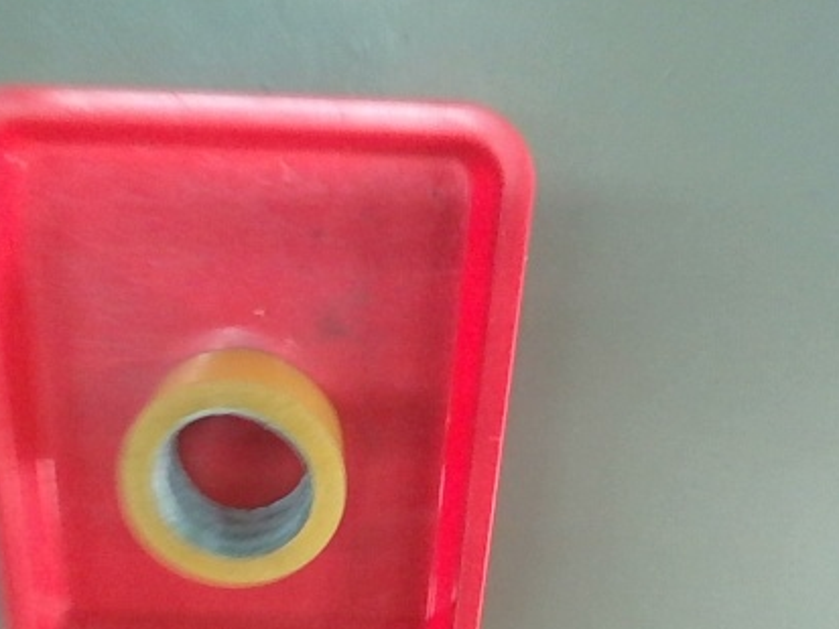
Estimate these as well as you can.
width (the tape): 113 mm
3D dist the red tray at (x=137, y=232) to the tape at (x=214, y=542): 163 mm
the red tray z-depth: 386 mm
